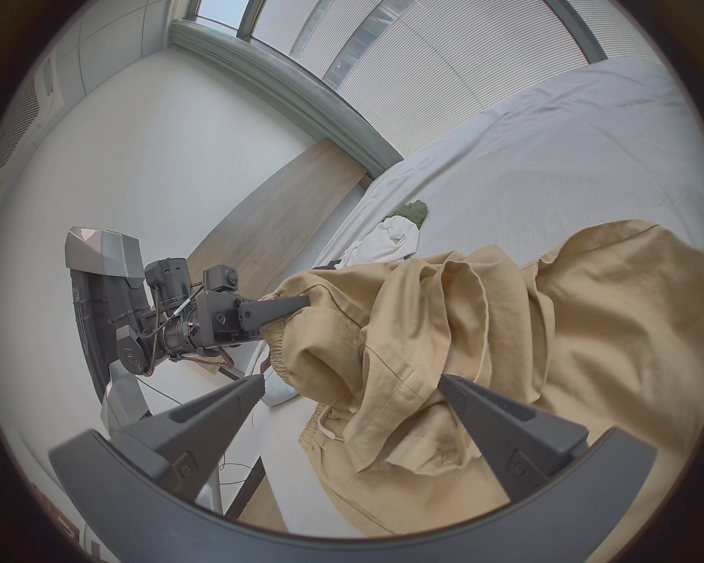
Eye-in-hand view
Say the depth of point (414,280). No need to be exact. Approx. 15cm
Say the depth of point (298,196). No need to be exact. Approx. 97cm
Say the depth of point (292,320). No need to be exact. Approx. 17cm
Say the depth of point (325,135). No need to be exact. Approx. 110cm
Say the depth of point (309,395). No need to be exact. Approx. 16cm
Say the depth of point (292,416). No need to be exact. Approx. 29cm
